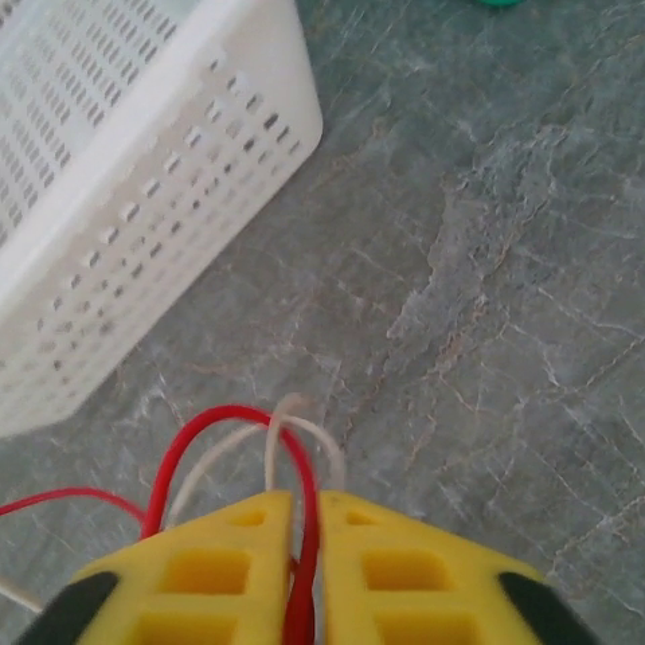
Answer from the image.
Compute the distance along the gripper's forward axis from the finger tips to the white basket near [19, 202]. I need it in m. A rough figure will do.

0.25 metres

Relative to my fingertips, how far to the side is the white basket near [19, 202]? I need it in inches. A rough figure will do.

7 inches to the left

